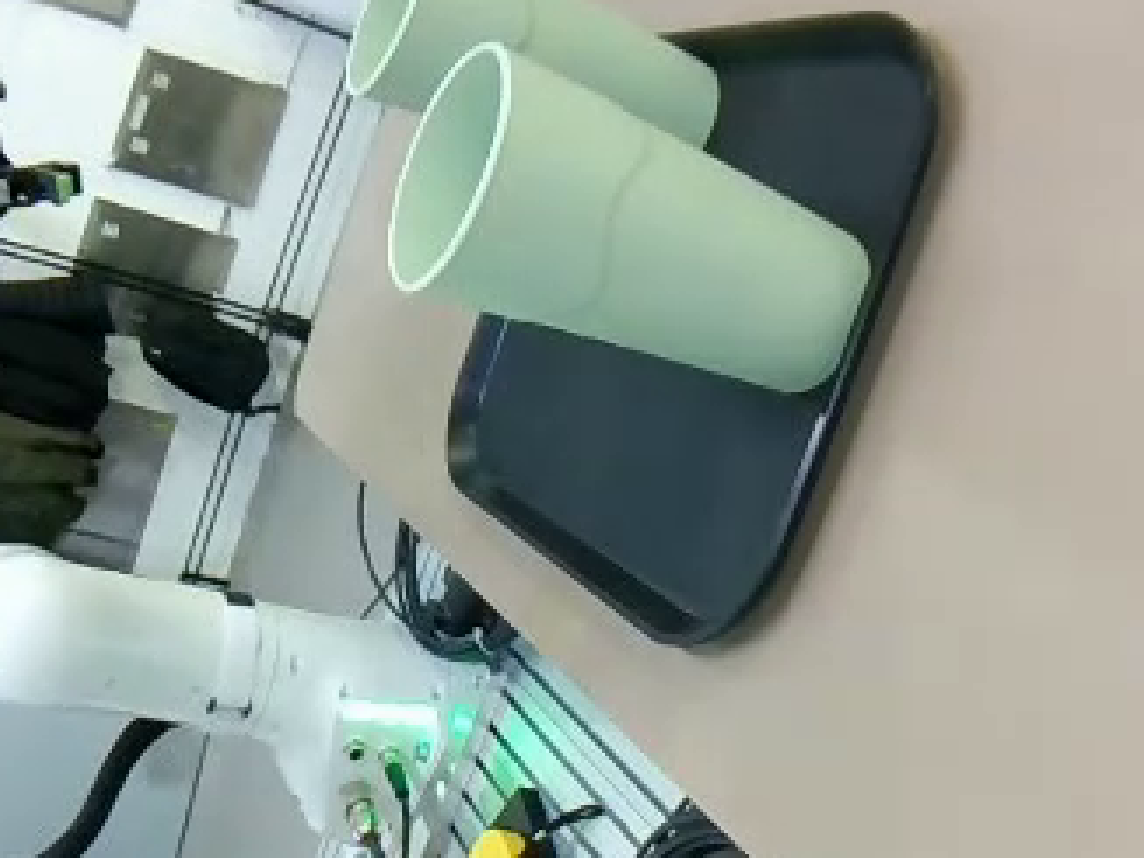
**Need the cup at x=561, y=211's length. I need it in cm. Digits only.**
17.0

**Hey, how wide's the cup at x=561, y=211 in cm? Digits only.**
7.3

